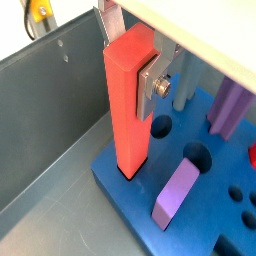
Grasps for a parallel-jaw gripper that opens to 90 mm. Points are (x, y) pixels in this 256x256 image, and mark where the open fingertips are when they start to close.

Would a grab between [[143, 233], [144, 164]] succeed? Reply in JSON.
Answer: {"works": false, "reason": "slips"}

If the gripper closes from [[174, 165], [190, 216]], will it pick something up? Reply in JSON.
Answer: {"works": true}

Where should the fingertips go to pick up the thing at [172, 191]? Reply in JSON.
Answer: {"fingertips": [[159, 181], [188, 215]]}

